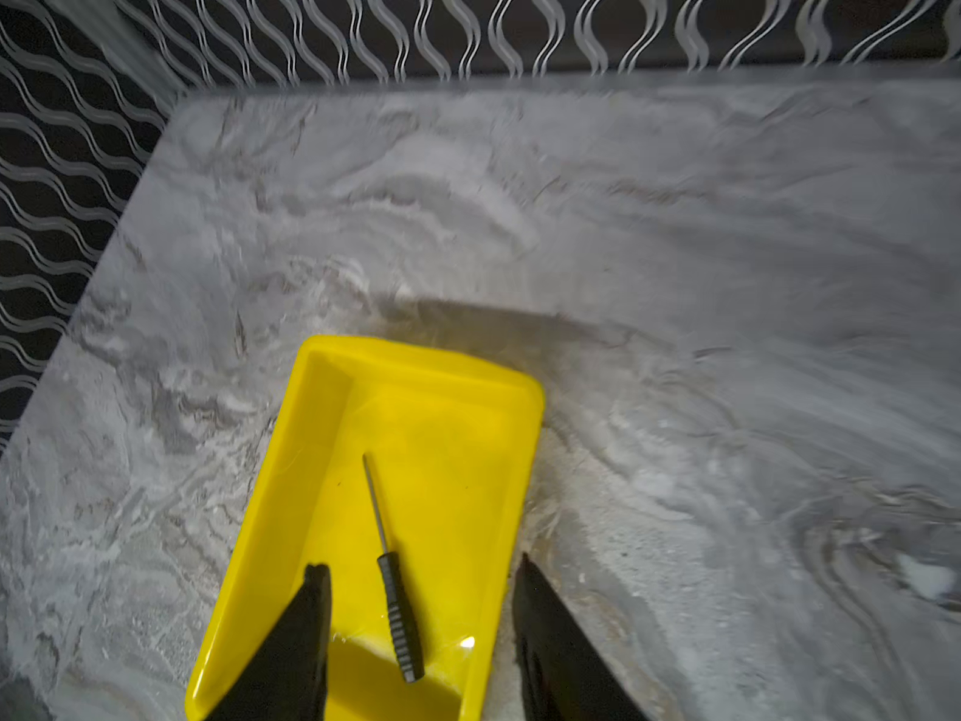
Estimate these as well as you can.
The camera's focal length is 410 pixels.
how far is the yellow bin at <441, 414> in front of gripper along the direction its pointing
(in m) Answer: Around 0.218 m.
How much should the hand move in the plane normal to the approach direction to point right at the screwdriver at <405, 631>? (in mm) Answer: 20 mm left, 192 mm down.
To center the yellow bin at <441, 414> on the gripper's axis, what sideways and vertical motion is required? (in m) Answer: 0.005 m right, 0.097 m down.
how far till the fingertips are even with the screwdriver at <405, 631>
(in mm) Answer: Around 111 mm.
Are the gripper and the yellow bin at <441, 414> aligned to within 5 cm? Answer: No.
